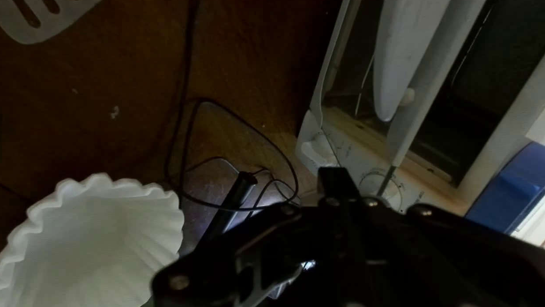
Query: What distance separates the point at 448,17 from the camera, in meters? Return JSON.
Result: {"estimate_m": 0.149}
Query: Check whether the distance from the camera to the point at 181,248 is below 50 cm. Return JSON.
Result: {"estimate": true}
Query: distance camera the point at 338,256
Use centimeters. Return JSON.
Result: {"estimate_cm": 8.8}
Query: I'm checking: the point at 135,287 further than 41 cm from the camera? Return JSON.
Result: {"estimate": false}
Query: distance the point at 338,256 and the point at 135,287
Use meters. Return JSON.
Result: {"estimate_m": 0.287}
